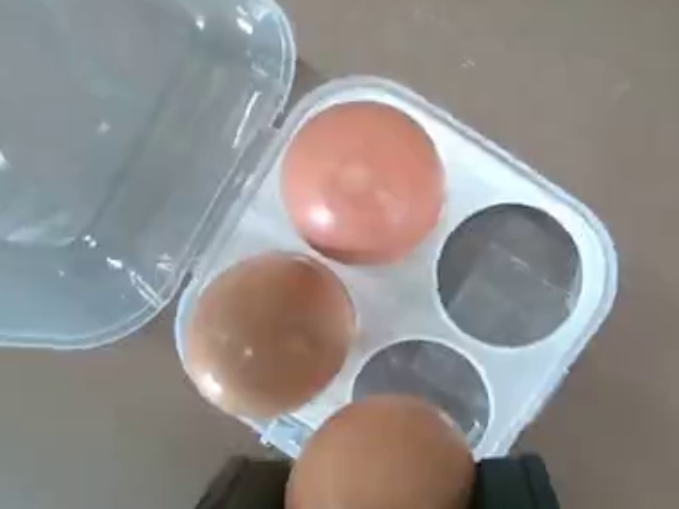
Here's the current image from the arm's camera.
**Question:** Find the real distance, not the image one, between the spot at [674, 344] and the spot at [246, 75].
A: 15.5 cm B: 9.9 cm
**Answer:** A

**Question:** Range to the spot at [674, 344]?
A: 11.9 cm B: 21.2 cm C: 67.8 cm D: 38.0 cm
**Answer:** B

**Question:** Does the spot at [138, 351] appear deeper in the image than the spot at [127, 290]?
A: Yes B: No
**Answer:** A

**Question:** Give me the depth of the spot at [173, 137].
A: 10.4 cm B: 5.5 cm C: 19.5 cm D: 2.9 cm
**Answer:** C

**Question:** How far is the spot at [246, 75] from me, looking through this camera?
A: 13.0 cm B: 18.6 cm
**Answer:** B

